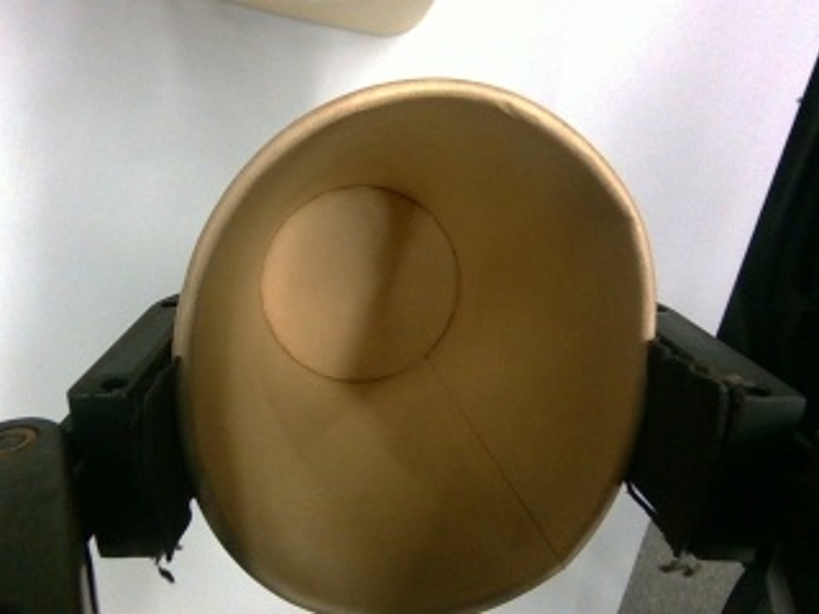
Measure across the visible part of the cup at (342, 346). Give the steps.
Actual size ≈ 6.6 cm
Endpoints: (175, 346), (646, 346)
Apparent size = 646 - 175 = 471 px
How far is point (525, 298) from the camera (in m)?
0.10
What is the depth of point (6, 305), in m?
0.30
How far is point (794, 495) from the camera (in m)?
0.07
